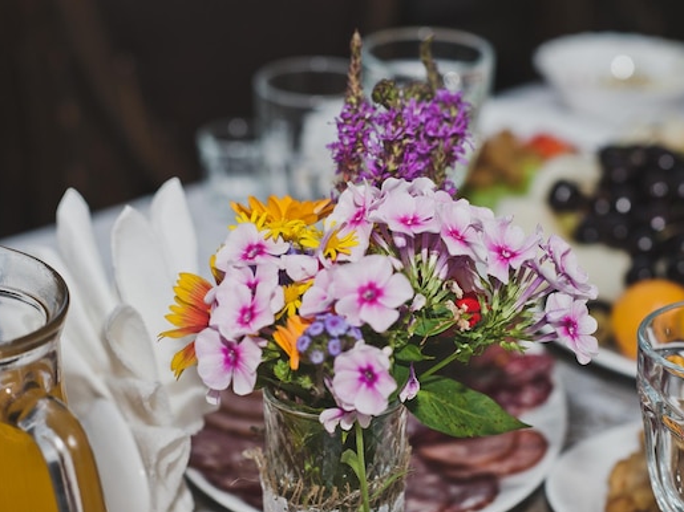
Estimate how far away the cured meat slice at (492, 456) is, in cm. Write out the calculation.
Edges: (422, 457), (546, 439)
Actual size ≈ 8.8 cm
Apparent size = sqrt((546 - 422)^2 + (457 - 439)^2) = 125 px
Focal length ≈ 1110 px
Distance from the camera = focal length * actual size / apparent size = 1110 * 8.8 / 125 = 78.1 cm
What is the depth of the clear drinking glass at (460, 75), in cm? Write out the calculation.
Edges: (458, 30), (458, 188)
Actual size ≈ 16.1 cm
Apparent size = 188 - 30 = 158 px
Distance from the camera = focal length * actual size / apparent size = 1110 * 16.1 / 158 = 113.1 cm
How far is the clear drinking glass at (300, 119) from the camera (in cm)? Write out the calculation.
Edges: (310, 56), (297, 198)
Actual size ≈ 15.3 cm
Apparent size = sqrt((310 - 297)^2 + (198 - 56)^2) = 143 px
Distance from the camera = focal length * actual size / apparent size = 1110 * 15.3 / 143 = 118.8 cm
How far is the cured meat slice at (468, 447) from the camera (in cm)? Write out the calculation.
Edges: (418, 453), (517, 440)
Actual size ≈ 7.1 cm
Apparent size = sqrt((517 - 418)^2 + (453 - 440)^2) = 100 px
Distance from the camera = focal length * actual size / apparent size = 1110 * 7.1 / 100 = 78.8 cm
